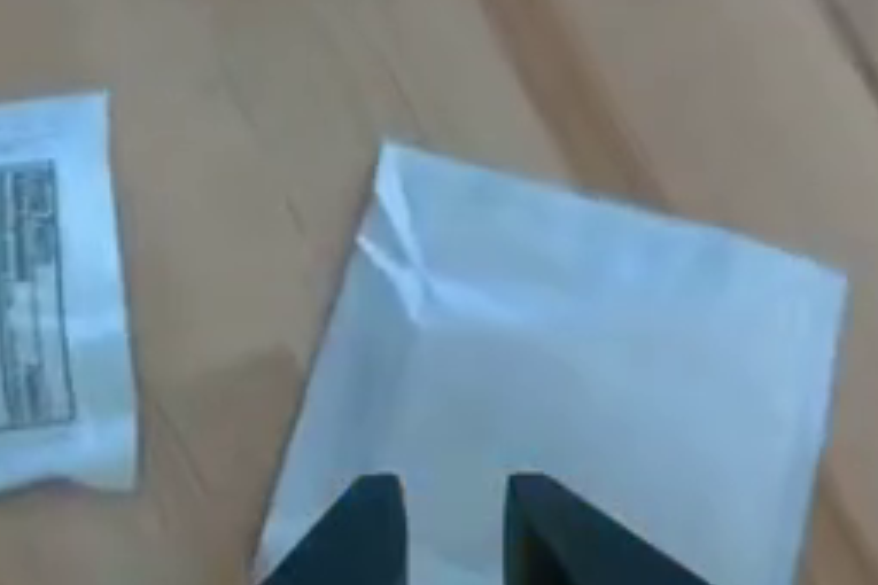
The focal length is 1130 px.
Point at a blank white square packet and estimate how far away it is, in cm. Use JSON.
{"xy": [580, 338], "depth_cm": 14.4}
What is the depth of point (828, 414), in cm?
14.4
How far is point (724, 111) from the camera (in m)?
0.15
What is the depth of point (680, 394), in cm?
14.3
